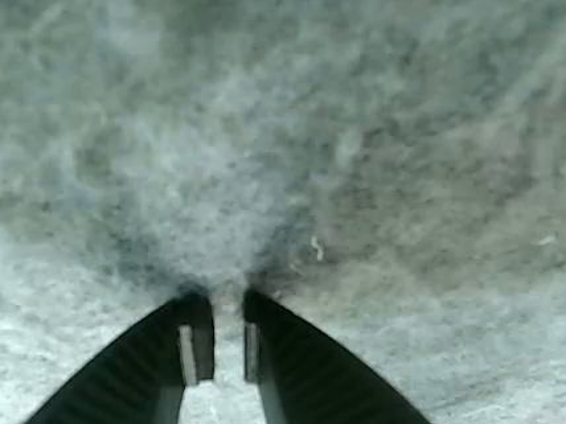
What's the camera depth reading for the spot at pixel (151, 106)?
approximately 8.7 cm
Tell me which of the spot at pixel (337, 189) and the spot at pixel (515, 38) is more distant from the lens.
the spot at pixel (337, 189)
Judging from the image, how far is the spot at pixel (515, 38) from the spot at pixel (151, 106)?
approximately 5.4 cm
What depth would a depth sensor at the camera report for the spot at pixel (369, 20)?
approximately 8.1 cm
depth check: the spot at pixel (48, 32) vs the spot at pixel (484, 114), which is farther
the spot at pixel (484, 114)
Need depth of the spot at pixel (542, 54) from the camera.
approximately 9.1 cm
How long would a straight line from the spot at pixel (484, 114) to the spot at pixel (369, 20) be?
approximately 3.0 cm
